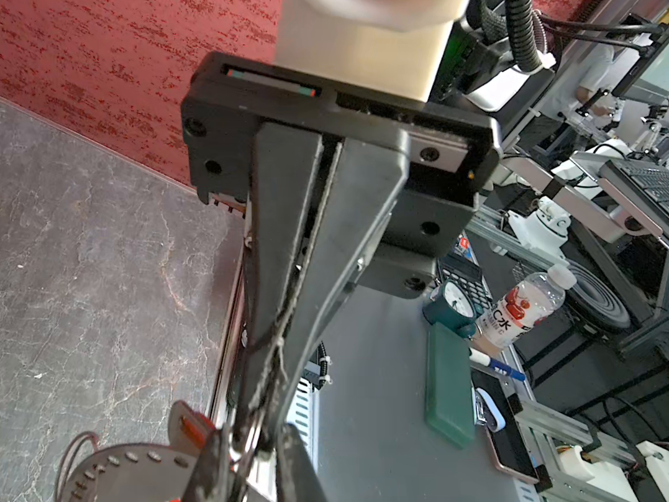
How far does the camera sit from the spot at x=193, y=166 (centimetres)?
about 15cm

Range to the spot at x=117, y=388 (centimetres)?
about 44cm

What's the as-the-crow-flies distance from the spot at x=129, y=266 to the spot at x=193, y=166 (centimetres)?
about 47cm

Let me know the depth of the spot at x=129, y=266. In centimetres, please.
about 55cm

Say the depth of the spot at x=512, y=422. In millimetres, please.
about 781mm

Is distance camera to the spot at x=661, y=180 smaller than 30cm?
no

